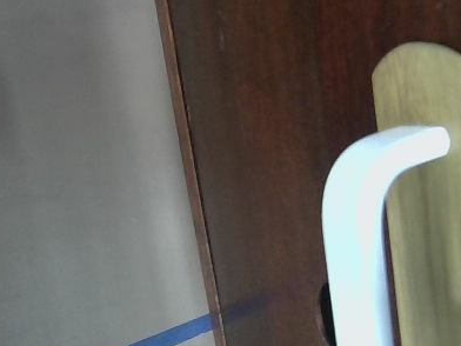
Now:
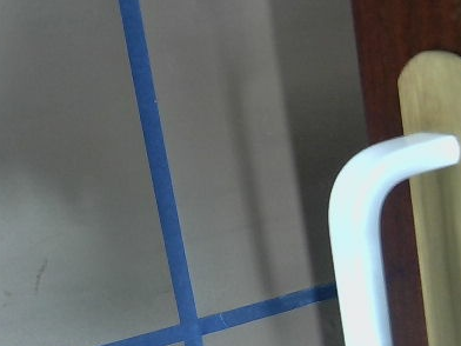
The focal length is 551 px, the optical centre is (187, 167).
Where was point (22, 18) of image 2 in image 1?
out of view
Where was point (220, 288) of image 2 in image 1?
out of view
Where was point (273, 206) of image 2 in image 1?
[12, 281]
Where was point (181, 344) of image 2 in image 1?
out of view
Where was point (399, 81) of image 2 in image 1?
moved
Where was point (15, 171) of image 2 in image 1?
out of view
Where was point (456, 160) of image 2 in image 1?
moved
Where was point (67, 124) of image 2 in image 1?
out of view
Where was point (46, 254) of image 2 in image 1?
out of view
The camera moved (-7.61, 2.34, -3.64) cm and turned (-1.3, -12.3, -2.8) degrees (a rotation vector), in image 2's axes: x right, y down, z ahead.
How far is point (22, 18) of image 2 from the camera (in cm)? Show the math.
Same point in image 1: out of view, so can't triangulate
Estimated depth: about 26.4 cm
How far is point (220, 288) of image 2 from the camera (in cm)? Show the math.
Same point in image 1: out of view, so can't triangulate
Estimated depth: about 31.1 cm
